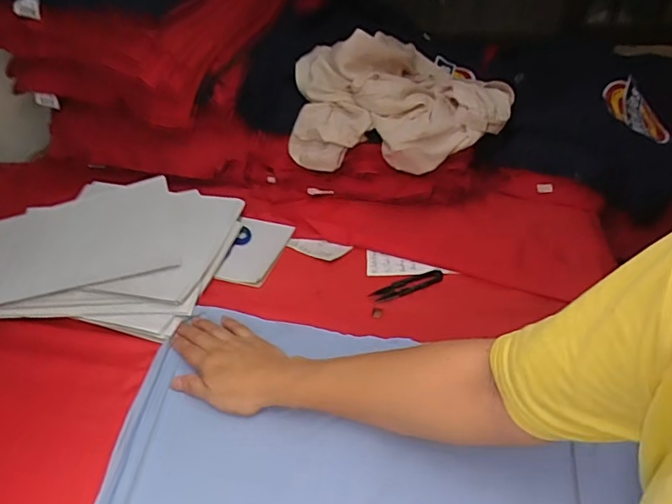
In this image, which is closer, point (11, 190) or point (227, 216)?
point (227, 216)

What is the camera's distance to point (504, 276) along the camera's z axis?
0.64m

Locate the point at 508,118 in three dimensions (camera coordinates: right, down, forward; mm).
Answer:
(249, -193, 737)

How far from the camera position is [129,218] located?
0.77m

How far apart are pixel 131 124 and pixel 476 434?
70.3 cm

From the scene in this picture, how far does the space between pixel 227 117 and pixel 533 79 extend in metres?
0.53

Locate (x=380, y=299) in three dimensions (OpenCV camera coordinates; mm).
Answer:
(55, 59, 627)

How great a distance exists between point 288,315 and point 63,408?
256 mm

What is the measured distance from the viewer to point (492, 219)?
0.74 meters

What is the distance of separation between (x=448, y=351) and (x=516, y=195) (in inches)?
16.74

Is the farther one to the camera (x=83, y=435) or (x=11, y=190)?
(x=11, y=190)

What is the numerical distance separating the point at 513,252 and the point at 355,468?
378 mm

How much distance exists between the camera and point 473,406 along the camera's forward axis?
39.9 cm

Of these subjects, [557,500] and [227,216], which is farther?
[227,216]

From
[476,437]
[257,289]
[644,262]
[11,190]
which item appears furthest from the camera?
[11,190]

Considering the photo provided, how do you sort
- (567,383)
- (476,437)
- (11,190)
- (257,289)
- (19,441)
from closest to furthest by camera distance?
(567,383)
(476,437)
(19,441)
(257,289)
(11,190)

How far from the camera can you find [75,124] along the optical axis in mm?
877

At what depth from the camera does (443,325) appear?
0.58m

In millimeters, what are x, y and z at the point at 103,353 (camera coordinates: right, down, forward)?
(-264, 116, 580)

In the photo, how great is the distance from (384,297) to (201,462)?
284 millimetres

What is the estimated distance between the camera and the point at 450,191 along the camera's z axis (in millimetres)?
750

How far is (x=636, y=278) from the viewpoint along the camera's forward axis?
276 millimetres

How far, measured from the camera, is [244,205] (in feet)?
2.40
